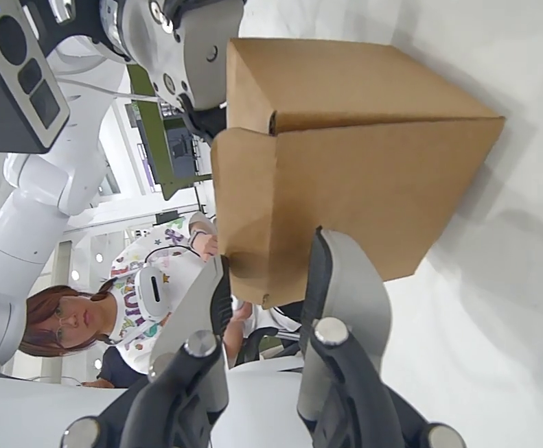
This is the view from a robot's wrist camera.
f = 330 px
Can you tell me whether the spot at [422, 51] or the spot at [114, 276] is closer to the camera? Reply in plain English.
Of the spot at [422, 51] and the spot at [114, 276], the camera is closer to the spot at [422, 51].
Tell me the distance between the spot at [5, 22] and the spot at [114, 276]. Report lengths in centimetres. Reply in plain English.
Measured point to point, the spot at [5, 22] and the spot at [114, 276] are 95.3cm apart.
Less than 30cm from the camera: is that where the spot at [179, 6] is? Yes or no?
yes
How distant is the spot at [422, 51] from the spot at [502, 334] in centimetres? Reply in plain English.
Measured point to point, the spot at [502, 334] and the spot at [422, 51] are 12.4cm apart.
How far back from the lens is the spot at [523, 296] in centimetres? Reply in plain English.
The depth of the spot at [523, 296] is 11.5cm.
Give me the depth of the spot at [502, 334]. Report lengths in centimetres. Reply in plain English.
The camera is separated from the spot at [502, 334] by 12.7cm.
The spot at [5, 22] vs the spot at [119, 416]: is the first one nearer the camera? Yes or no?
no
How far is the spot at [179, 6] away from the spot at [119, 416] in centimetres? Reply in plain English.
Between the spot at [179, 6] and the spot at [119, 416], the distance is 16.1cm.
